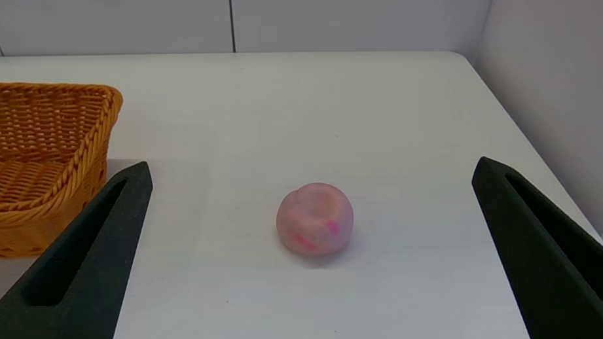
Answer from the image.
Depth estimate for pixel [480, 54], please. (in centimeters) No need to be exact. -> 71
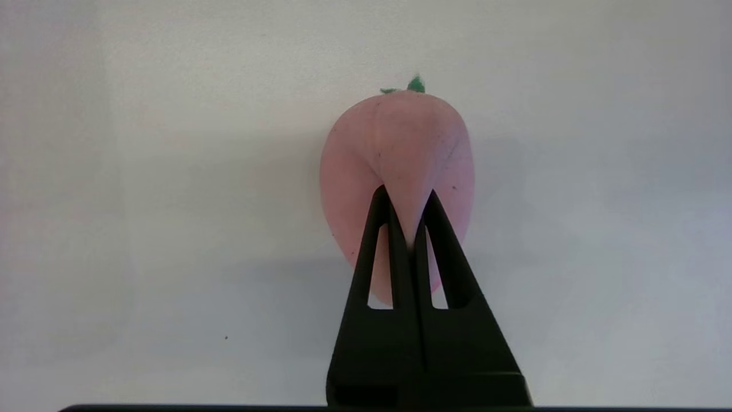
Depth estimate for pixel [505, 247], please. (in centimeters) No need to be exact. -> 23
